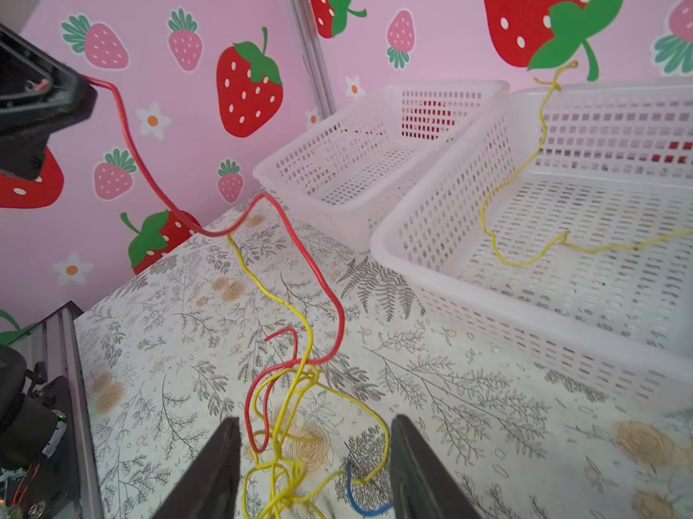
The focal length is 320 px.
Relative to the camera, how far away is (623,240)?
368 millimetres

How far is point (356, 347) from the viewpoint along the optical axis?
0.360 metres

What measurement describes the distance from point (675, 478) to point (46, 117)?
1.368ft

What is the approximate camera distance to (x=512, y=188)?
472 mm

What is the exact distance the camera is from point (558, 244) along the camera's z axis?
384 mm

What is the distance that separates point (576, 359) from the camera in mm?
257

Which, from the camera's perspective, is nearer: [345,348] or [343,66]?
[345,348]

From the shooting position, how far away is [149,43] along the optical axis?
54.9 centimetres

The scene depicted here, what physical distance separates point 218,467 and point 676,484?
0.301 m

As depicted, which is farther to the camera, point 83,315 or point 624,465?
point 83,315

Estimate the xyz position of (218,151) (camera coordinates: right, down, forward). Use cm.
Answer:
(-29.3, -22.9, 69.7)

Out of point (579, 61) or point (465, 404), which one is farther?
point (579, 61)

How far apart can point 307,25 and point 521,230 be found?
0.648 m

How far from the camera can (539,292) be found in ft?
1.140

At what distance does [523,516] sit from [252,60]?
0.805 metres

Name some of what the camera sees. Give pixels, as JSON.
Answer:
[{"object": "red cable", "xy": [139, 162]}]

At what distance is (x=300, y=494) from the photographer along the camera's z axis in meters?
0.271

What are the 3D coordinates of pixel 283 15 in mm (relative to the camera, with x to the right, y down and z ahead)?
(-146, -519, 706)
